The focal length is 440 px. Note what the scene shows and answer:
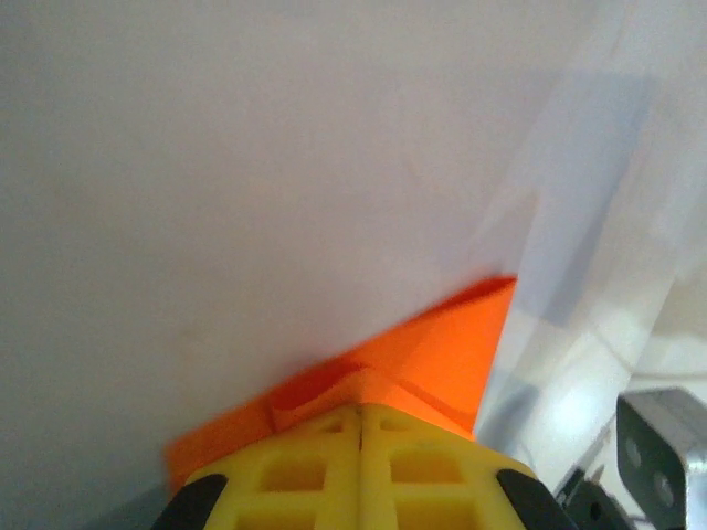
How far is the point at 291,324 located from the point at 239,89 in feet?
0.116

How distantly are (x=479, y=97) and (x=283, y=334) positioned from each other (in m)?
0.060

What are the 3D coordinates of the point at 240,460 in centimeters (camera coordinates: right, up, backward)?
(-1.8, -3.1, -6.7)

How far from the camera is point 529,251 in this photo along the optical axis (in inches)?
5.36

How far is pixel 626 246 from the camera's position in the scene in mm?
255

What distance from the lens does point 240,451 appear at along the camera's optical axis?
0.070 m

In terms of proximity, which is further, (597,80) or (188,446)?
(597,80)

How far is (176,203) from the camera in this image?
0.162 feet

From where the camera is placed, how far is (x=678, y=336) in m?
0.635

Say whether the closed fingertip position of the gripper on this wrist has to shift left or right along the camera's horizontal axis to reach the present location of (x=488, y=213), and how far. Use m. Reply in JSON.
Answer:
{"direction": "right", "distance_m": 0.031}

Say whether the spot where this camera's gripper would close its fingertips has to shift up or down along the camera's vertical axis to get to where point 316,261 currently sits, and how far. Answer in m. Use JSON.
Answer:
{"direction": "up", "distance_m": 0.035}

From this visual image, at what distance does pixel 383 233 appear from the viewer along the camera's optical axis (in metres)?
0.079

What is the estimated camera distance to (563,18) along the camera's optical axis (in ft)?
0.326

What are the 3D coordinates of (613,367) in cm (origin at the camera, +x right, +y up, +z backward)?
(25.9, -10.2, -42.9)

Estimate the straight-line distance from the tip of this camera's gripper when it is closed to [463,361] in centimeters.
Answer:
4.0

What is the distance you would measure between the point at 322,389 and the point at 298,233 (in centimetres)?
3.2

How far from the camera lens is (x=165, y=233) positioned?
0.050 meters

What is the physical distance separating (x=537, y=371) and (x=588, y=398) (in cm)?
21.4

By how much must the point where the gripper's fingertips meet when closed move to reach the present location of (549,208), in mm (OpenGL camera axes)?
(60, 53, -43)

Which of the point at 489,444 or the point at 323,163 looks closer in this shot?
the point at 323,163

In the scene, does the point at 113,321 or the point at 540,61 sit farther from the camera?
the point at 540,61

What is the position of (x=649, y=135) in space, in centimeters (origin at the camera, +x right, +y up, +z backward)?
(13.6, 5.9, -19.8)

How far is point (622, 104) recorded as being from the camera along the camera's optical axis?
0.153 m

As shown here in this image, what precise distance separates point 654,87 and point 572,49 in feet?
0.324

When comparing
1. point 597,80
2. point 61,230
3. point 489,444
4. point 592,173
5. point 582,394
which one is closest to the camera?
point 61,230

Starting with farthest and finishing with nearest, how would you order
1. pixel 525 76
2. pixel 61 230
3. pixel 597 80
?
pixel 597 80 > pixel 525 76 > pixel 61 230

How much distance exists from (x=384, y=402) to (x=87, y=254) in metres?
0.071
